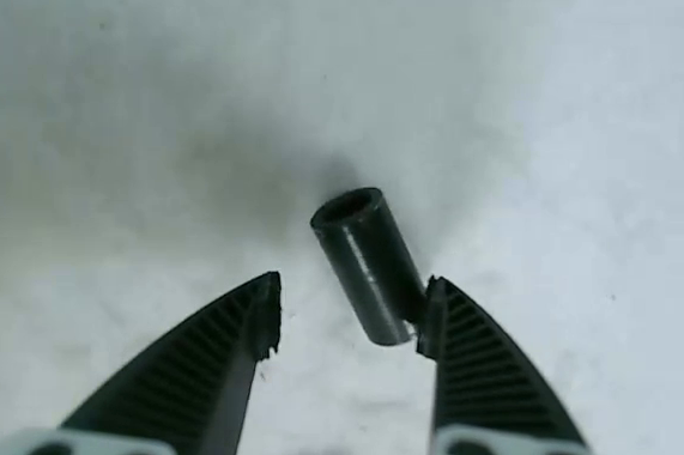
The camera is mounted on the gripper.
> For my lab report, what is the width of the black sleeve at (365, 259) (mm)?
Approximately 16 millimetres
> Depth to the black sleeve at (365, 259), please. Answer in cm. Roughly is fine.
Approximately 11 centimetres
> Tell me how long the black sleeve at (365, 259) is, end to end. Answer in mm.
Approximately 35 millimetres
